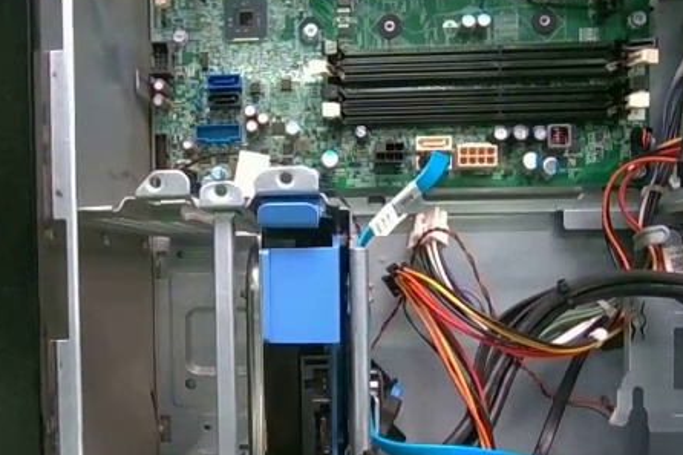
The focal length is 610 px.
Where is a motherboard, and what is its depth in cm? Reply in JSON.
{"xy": [349, 42], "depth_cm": 30.0}
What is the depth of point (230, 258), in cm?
17.0
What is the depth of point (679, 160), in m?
0.25
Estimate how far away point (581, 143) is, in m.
0.29
